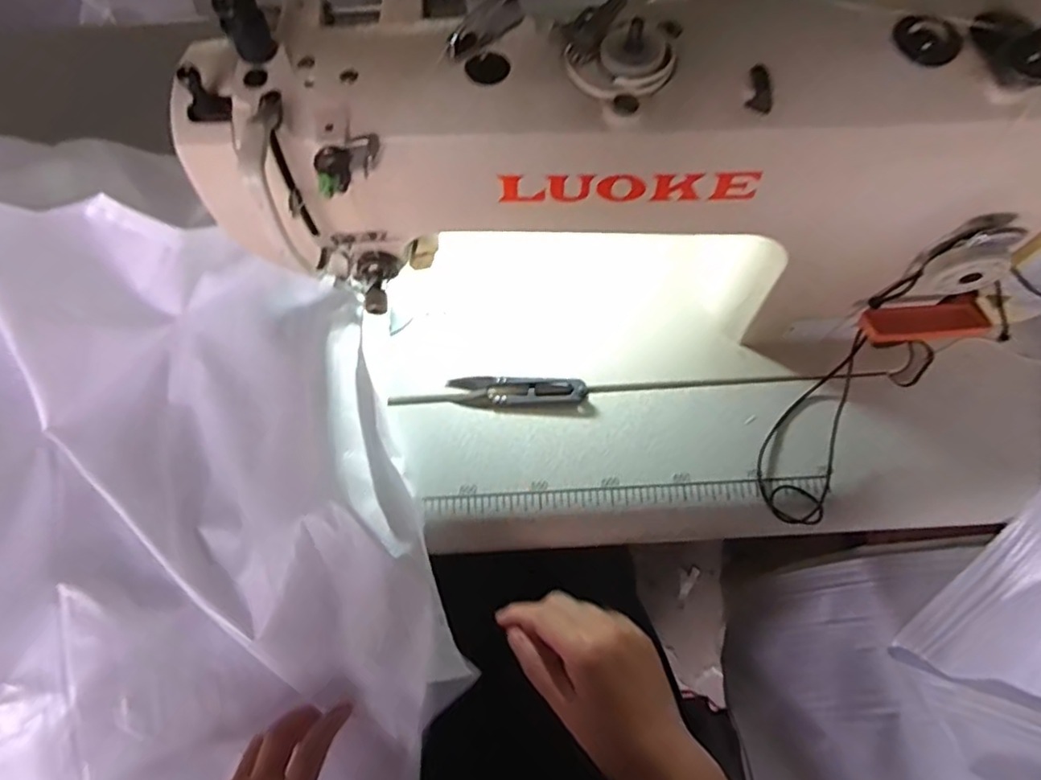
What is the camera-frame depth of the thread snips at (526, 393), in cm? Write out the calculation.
Edges: (449, 387), (589, 391)
Real size across the view ≈ 10.4 cm
Size in pixels = sqrt((589 - 449)^2 + (391 - 387)^2) = 140 px
Focal length ≈ 620 px
Distance = focal length * real size / size in pixels = 620 * 10.4 / 140 = 46.1 cm
